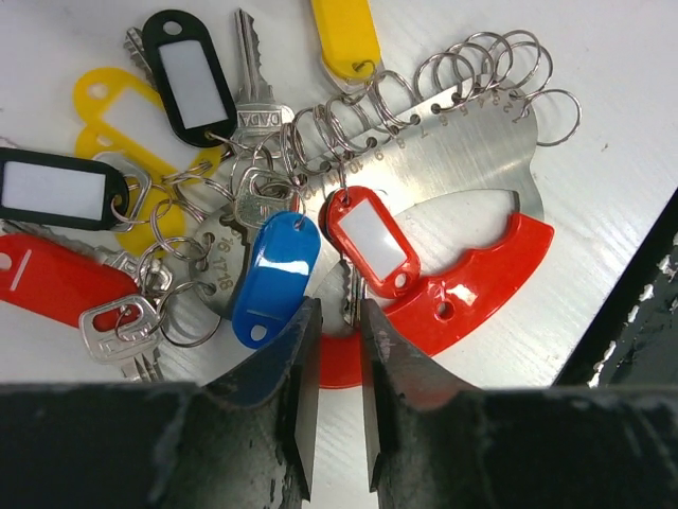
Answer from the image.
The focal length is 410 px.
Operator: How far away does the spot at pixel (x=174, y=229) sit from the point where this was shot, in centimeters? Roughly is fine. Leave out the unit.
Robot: 14
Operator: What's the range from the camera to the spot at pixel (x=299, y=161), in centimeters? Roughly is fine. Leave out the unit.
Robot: 15
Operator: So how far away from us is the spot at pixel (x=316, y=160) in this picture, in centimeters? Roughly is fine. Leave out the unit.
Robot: 15
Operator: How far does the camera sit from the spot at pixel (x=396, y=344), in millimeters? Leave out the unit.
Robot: 99
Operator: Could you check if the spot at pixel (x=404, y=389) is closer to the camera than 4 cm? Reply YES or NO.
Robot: NO.
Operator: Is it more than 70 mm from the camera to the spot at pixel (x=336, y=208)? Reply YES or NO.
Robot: YES.
